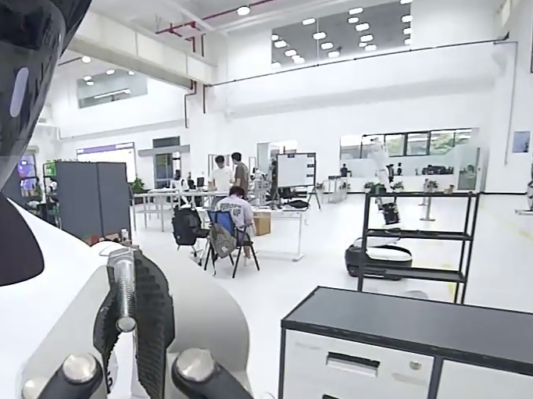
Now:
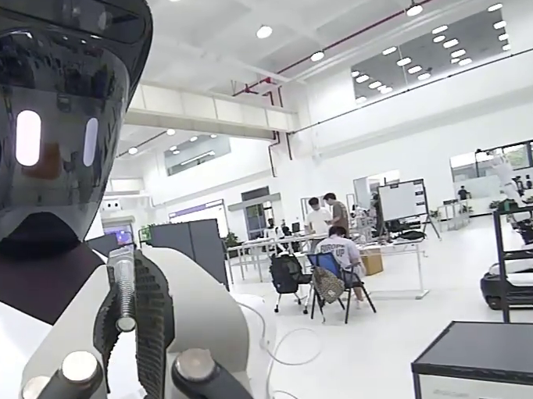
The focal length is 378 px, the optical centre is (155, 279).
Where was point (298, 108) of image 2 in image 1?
[217, 60]
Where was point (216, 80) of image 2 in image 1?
[140, 11]
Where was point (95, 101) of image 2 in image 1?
[28, 50]
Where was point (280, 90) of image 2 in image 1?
[204, 37]
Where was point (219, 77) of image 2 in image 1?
[144, 10]
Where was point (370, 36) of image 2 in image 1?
[294, 2]
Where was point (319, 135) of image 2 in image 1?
[233, 93]
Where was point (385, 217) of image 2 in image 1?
[279, 183]
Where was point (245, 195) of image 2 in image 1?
[156, 142]
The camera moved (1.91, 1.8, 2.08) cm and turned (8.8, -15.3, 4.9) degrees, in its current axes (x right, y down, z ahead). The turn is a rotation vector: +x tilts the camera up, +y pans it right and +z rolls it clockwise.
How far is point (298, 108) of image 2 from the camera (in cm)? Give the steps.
Match in image 1: (217, 60)
Lens distortion: too large to triangulate
Depth by eye ≈ 714.8 cm
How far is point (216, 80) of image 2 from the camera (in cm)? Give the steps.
Match in image 1: (140, 11)
Lens distortion: too large to triangulate
Depth by eye ≈ 663.3 cm
